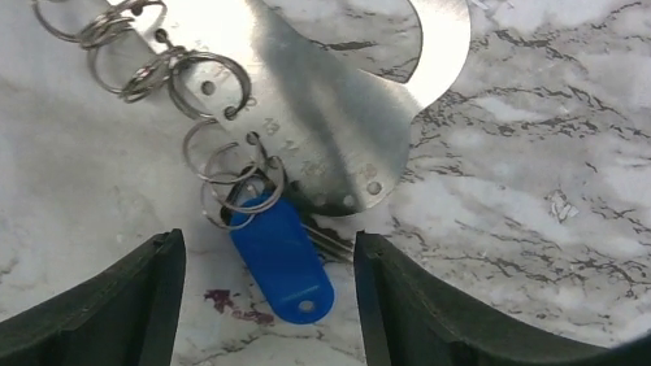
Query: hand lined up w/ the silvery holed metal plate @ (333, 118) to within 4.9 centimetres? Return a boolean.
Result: true
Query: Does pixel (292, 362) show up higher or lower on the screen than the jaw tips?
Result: lower
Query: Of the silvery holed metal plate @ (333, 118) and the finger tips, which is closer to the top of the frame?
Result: the silvery holed metal plate @ (333, 118)
